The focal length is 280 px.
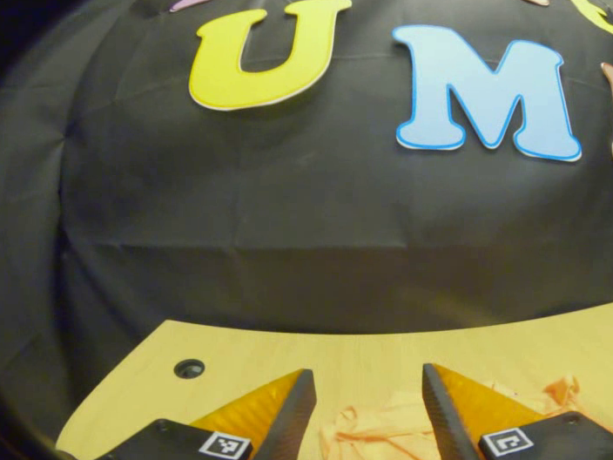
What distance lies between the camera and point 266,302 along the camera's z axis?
53.2cm

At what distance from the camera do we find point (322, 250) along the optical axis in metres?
0.489

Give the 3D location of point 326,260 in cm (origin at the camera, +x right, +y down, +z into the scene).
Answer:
(3.6, 6.2, 49.0)

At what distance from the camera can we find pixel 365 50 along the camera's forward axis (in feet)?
1.447

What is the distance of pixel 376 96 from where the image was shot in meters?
0.446

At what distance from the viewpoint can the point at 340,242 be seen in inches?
18.95

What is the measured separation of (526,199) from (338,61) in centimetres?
47.3

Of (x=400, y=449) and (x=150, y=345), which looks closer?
(x=400, y=449)

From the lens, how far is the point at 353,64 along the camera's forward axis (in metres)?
0.449

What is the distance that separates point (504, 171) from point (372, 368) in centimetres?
45.0

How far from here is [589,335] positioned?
290mm

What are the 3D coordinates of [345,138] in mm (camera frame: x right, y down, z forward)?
(62, -183, 465)

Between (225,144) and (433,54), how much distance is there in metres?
0.456

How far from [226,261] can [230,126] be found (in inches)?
11.79

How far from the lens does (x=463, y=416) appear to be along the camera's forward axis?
0.069m

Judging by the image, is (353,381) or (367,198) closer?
(353,381)

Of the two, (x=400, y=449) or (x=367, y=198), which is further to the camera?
(x=367, y=198)
